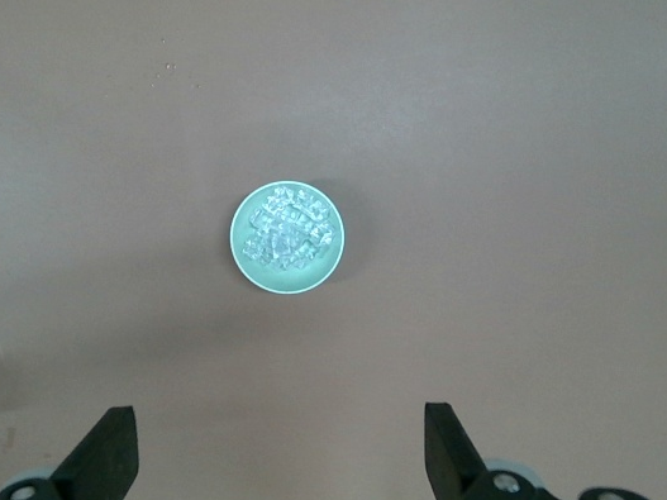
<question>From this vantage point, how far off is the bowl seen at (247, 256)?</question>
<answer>589 mm</answer>
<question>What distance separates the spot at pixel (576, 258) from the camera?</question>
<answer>651 mm</answer>
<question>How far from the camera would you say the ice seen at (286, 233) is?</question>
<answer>595 mm</answer>
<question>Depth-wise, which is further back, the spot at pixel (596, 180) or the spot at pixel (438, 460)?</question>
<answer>the spot at pixel (596, 180)</answer>
